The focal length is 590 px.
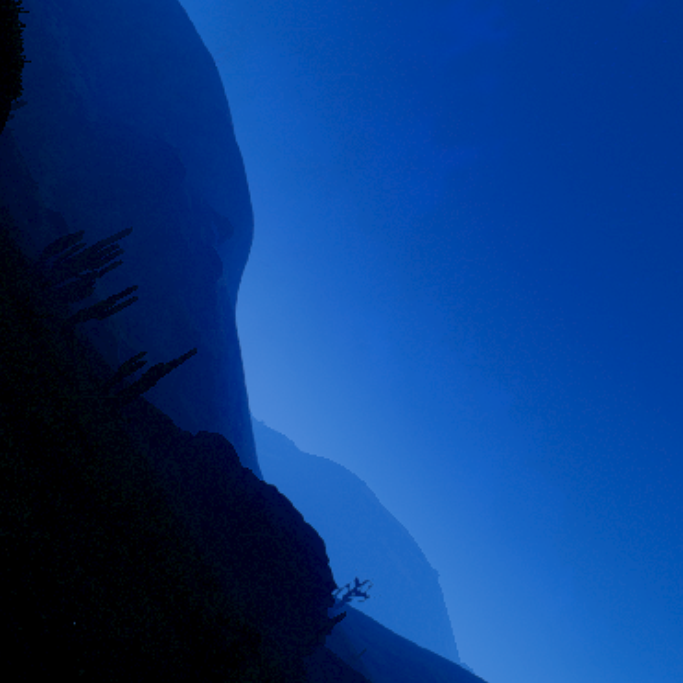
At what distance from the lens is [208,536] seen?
92.5 ft

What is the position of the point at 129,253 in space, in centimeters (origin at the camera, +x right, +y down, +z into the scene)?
(-2357, -995, 6578)

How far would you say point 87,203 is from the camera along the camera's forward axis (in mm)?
62523

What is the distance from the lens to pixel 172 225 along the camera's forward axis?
75.7m

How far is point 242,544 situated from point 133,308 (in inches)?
1542

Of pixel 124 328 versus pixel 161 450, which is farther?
pixel 124 328

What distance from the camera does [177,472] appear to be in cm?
3209

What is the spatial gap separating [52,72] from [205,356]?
119 ft

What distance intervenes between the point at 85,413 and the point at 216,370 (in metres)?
61.1

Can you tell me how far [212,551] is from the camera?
1044 inches

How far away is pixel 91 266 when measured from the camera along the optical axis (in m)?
31.7

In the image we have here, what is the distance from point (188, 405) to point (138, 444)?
41.6 meters

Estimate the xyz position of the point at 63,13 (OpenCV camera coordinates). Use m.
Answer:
(-35.57, -42.02, 73.84)

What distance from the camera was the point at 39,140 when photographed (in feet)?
193

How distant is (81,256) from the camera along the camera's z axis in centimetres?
3350

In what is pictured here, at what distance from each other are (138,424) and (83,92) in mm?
59111

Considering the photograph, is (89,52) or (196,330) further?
(89,52)

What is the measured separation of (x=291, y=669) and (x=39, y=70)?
63.9 meters

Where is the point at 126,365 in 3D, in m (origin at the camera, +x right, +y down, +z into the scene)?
(-8.36, 0.89, 23.23)

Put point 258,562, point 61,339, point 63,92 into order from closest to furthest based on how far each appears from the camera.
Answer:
1. point 61,339
2. point 258,562
3. point 63,92

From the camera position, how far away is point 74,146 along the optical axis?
65.2 metres

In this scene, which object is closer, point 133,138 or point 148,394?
point 148,394

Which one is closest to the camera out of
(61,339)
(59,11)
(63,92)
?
(61,339)
